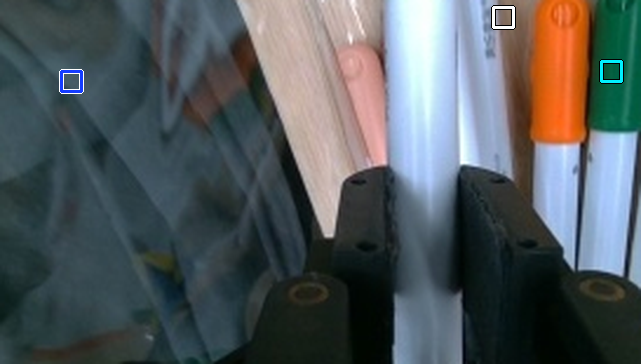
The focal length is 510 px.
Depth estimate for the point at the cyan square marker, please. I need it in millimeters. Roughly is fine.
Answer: Its depth is about 142 mm.
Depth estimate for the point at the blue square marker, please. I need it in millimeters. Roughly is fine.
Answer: I'd say 231 mm.
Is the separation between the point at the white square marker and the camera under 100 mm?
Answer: No
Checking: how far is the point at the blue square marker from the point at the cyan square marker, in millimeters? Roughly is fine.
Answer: Close to 213 mm.
